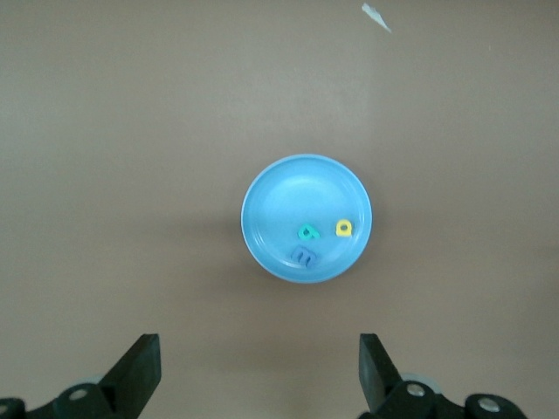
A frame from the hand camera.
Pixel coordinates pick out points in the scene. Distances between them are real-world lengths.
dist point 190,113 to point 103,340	0.413 m
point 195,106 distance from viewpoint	0.513 m
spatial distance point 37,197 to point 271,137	0.389 m
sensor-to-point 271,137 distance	0.519 m
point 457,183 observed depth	0.526 m
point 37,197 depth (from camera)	0.540 m
